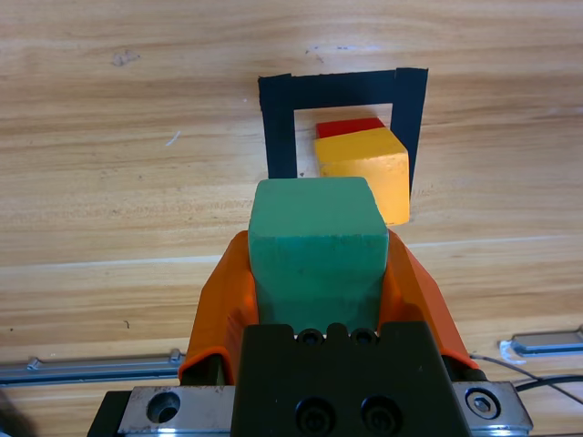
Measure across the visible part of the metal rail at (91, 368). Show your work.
Actual size ≈ 2.1 cm
Edge pixels: (91, 358), (93, 382)
Size in pixels = √((93 − 91)² + (382 − 358)²) = 24 px
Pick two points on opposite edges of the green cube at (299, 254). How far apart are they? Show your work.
Actual size ≈ 4.0 cm
Edge pixels: (250, 256), (387, 252)
Size in pixels = √((387 − 250)² + (256 − 252)²) = 137 px
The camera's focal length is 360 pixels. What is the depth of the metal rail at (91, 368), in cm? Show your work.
Depth = focal length × actual size ÷ size in pixels = 360 × 2.1 ÷ 24 = 31.5 cm
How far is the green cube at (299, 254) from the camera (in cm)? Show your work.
Depth = focal length × actual size ÷ size in pixels = 360 × 4.0 ÷ 137 = 10.5 cm
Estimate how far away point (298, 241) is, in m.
0.10
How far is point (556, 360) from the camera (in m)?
0.37
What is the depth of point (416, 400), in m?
0.06
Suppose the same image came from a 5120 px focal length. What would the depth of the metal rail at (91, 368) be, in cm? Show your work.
Depth = focal length × actual size ÷ size in pixels = 5120 × 2.1 ÷ 24 = 448.0 cm
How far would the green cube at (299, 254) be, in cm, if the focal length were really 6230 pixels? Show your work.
Depth = focal length × actual size ÷ size in pixels = 6230 × 4.0 ÷ 137 = 181.9 cm
